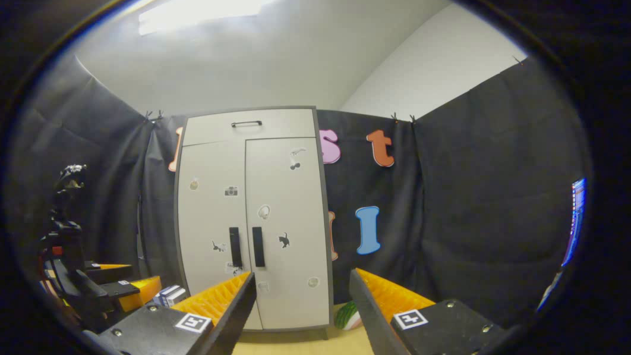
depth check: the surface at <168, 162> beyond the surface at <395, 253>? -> no
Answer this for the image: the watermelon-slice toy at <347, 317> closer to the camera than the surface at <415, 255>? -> yes
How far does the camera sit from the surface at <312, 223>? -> It's 60.2 centimetres away.
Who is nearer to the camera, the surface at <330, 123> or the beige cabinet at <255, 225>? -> The nearer one is the beige cabinet at <255, 225>.
